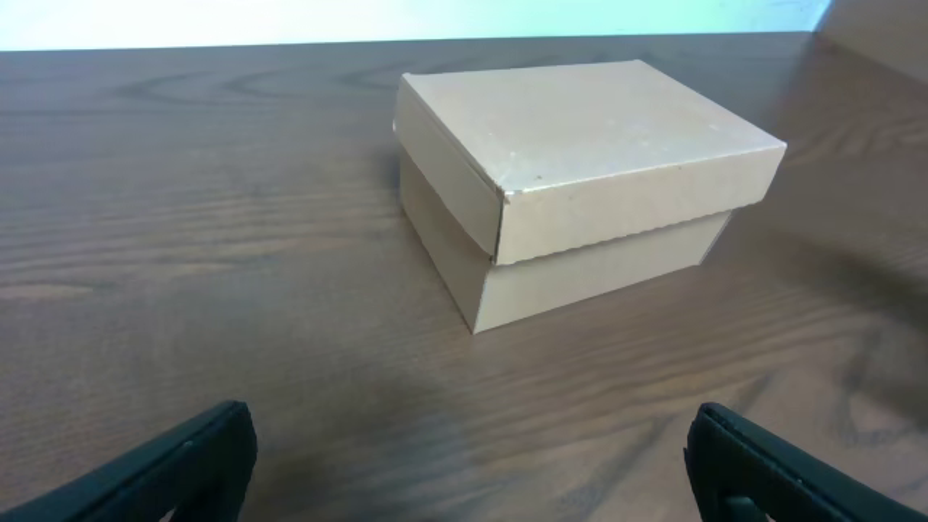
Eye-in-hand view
Measured from the fingertips, the box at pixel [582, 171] is 161 millimeters away.
